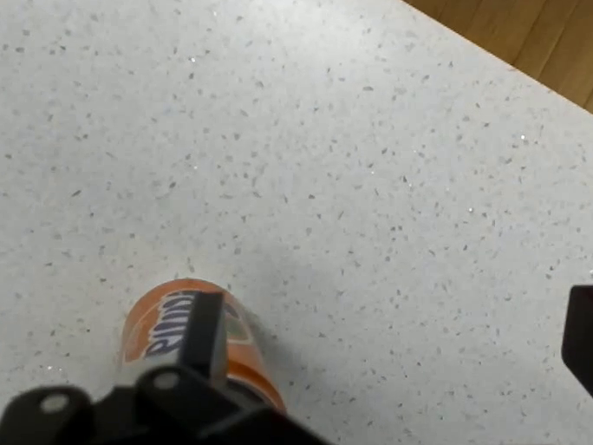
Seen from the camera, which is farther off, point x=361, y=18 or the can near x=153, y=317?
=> point x=361, y=18
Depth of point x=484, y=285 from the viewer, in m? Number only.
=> 0.32
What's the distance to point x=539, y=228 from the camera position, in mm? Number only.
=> 326
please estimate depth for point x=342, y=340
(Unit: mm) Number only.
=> 309
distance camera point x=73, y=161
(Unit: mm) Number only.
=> 267
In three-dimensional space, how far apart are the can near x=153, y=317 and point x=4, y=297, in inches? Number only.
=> 3
